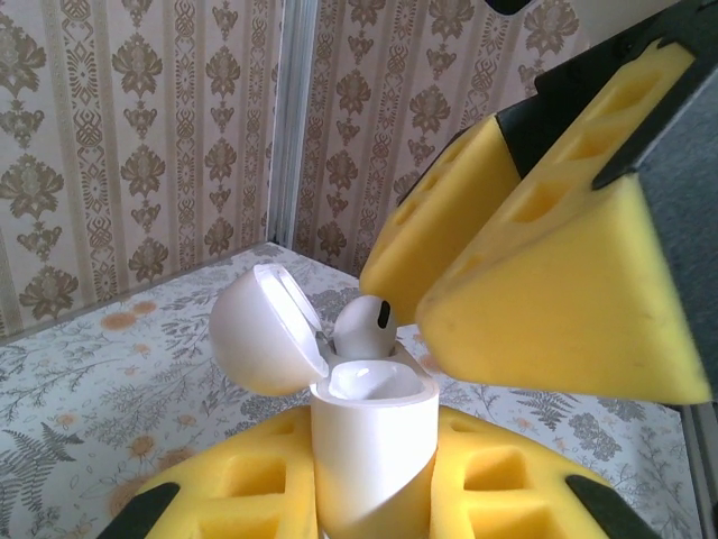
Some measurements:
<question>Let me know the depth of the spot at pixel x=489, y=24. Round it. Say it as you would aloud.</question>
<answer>sixty centimetres</answer>
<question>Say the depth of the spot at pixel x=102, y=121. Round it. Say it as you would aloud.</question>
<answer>fifty-three centimetres</answer>
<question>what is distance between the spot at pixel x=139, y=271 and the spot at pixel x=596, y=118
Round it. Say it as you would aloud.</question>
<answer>sixty-nine centimetres</answer>
